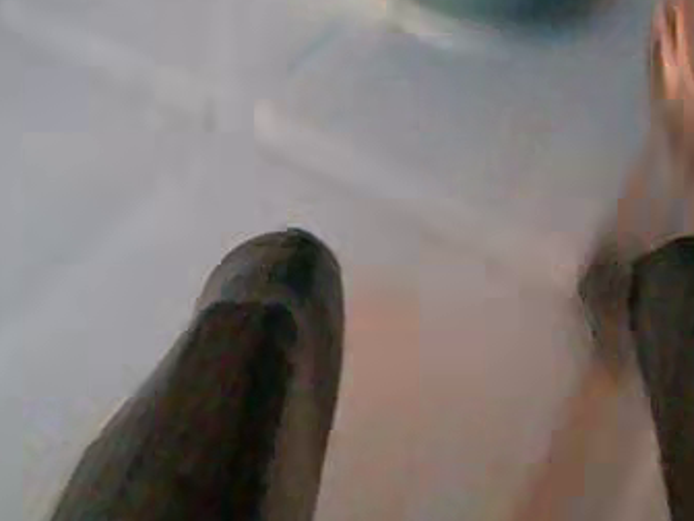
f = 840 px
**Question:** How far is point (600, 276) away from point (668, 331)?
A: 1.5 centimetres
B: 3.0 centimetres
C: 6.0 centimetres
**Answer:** C

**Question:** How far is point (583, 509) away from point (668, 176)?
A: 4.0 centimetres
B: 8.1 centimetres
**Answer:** B

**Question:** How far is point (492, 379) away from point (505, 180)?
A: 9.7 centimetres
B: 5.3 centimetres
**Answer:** B

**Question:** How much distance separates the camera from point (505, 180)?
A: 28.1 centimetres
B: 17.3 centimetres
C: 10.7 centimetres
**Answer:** B

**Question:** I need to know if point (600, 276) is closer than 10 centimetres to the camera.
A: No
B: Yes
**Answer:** A

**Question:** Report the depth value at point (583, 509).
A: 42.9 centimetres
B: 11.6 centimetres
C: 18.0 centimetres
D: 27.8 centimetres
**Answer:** B

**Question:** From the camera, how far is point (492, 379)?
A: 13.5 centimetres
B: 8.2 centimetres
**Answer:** A

